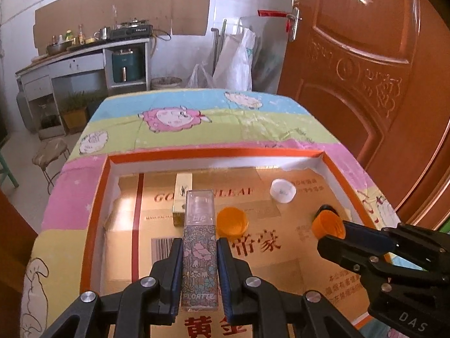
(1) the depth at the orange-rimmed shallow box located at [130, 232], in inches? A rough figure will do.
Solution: I'd say 7 in.
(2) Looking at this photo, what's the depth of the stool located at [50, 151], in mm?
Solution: Maybe 876 mm.
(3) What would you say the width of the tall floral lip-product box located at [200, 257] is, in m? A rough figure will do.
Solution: Looks like 0.02 m.
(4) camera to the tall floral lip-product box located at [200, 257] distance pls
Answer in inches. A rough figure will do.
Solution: Approximately 4 in.
